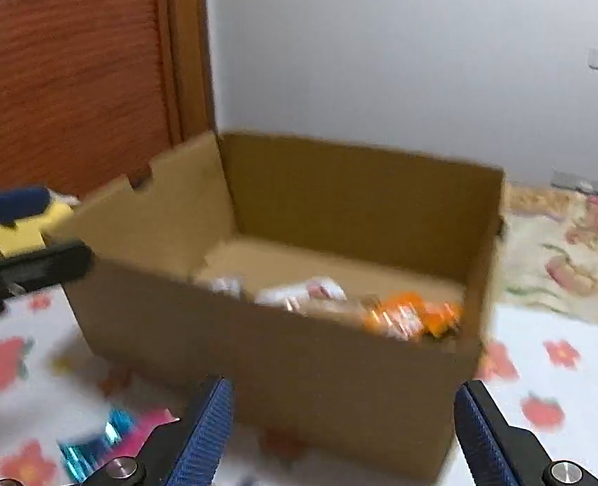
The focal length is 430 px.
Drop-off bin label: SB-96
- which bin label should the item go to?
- It should go to bin SB-96.
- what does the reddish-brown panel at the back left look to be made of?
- Wood
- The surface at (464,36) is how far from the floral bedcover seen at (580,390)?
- 167.1 cm
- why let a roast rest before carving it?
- Resting lets the juices settle, so less runs out when you cut it.
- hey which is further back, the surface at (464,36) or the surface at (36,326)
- The surface at (464,36)
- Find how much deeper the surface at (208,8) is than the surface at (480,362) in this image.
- 176.1 cm
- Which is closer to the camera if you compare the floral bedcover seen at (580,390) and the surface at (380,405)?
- The surface at (380,405)
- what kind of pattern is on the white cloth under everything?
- It has a print of red and pink flowers and fruit.
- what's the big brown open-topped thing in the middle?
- A cardboard box
